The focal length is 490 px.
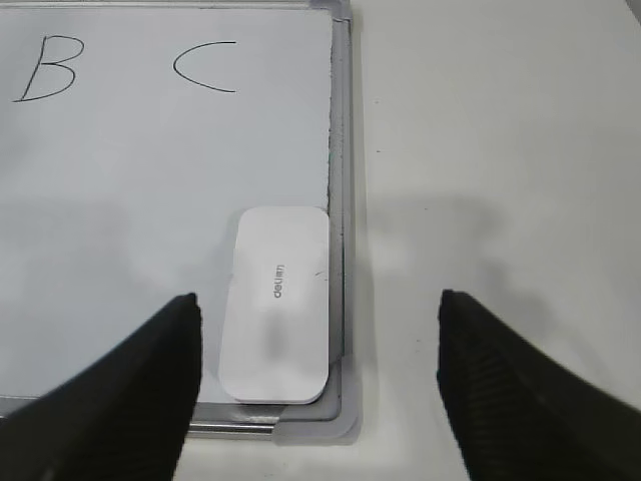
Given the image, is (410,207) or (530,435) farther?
(410,207)

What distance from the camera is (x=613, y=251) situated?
14.01 inches

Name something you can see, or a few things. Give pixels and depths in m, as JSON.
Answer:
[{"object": "eraser", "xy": [277, 302], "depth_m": 0.295}]

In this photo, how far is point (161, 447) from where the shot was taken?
9.4 cm

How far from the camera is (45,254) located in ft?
1.157

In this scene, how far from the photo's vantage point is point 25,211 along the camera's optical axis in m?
0.373

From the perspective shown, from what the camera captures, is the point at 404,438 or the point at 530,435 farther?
the point at 404,438

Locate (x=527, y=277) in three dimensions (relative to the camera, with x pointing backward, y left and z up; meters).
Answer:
(-0.345, -0.143, -0.038)

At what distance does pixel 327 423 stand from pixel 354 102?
28.0 centimetres

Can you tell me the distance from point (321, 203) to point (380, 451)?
17.4 centimetres

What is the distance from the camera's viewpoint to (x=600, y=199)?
0.382 meters

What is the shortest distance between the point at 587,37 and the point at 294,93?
0.304 m

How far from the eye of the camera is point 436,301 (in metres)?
0.335

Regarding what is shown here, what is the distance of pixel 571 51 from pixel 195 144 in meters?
0.372

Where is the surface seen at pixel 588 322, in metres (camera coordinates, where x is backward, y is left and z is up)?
(-0.326, -0.174, -0.066)

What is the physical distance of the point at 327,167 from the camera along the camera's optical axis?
1.290 ft

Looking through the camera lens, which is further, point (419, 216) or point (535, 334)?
point (419, 216)

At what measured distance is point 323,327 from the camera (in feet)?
0.940
